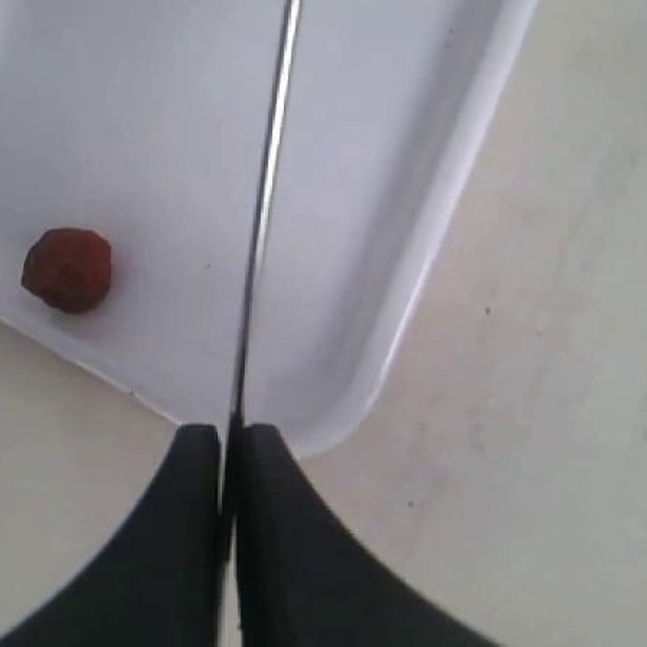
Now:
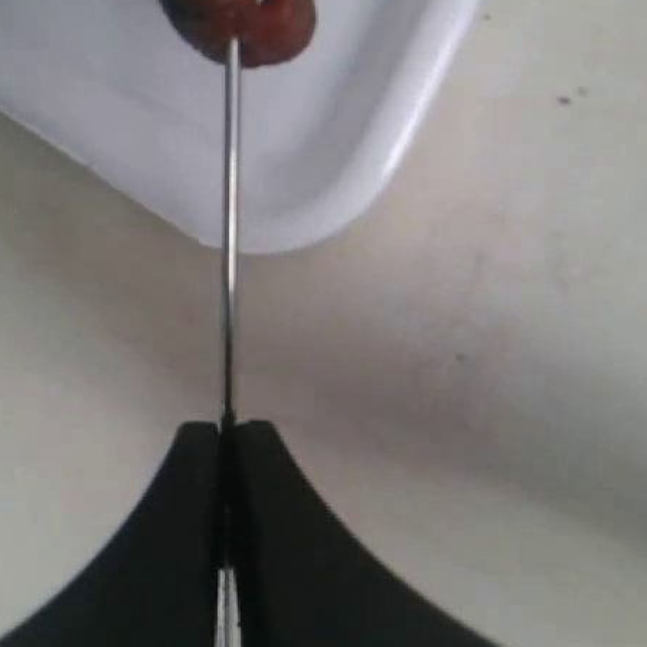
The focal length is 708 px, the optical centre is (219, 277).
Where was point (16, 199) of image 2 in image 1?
[48, 368]
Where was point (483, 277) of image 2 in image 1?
[425, 439]
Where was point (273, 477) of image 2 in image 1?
on the gripper
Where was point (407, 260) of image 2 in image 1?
[369, 425]
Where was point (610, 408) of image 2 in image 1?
[521, 539]
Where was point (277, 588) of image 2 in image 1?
on the gripper
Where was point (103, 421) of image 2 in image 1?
hidden
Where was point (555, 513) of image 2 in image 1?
[488, 625]
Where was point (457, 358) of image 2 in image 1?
[410, 501]
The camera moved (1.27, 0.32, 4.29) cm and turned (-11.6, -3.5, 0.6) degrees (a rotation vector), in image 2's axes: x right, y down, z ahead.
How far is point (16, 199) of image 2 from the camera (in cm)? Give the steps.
Same point in image 1: (48, 368)
Lens distortion: small
Corrected for the turn = (48, 368) rotated by (11.6, 3.5, -0.6) degrees = (94, 225)
Disparity in x = 94 - 16 = 78 px
Pixels from centre = 94 - 219 = -125 px
Depth = (focal length * move right - pixels from centre * move ahead) / disparity = (708 * 1.27 - (-125) * 4.29) / 78 = (899.16 - (-536.25)) / 78 = 1435.41 / 78 = 18.4 cm
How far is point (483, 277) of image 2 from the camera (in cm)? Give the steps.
Same point in image 1: (425, 439)
Lens distortion: small
Corrected for the turn = (425, 439) rotated by (11.6, 3.5, -0.6) degrees = (468, 292)
Disparity in x = 468 - 483 = -15 px
Pixels from centre = 468 - 219 = 249 px
Depth = (focal length * move right - pixels from centre * move ahead) / disparity = (708 * 1.27 - 249 * 4.29) / (-15) = (899.16 - 1068.21) / (-15) = -169.05 / (-15) = 11.3 cm
